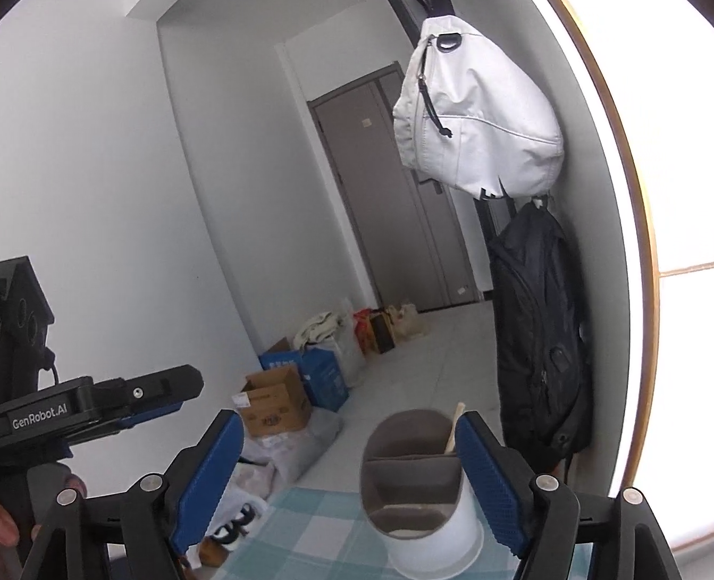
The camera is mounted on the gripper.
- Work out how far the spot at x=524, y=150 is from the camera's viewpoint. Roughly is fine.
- ~13 inches.
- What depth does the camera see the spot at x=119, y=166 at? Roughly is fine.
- ~39 inches.
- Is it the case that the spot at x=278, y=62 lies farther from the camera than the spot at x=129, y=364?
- Yes.
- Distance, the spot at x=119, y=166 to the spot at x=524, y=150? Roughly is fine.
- ~54 inches.
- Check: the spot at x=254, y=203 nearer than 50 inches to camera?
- No.
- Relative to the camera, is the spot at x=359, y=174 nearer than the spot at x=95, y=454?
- No.
